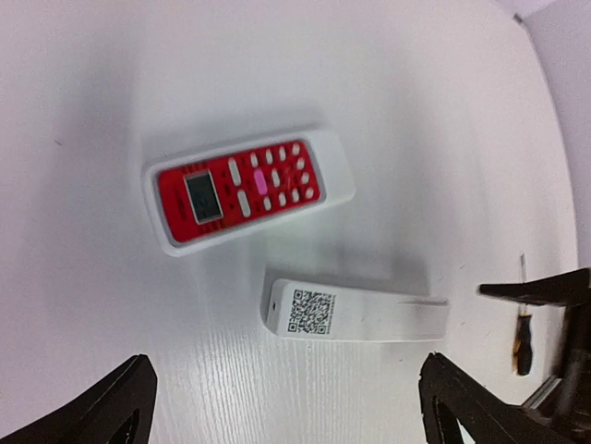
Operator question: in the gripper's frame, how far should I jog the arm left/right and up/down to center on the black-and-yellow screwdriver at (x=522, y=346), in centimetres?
right by 29.5 centimetres, down by 18.6 centimetres
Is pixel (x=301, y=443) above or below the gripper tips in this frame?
below
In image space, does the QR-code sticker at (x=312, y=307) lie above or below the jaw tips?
above
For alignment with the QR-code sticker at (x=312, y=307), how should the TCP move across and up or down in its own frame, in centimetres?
right by 1.5 centimetres, down by 4.0 centimetres
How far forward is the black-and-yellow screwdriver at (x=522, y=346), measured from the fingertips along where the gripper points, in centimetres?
13.7 centimetres
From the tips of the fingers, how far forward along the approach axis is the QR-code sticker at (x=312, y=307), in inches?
3.2 inches
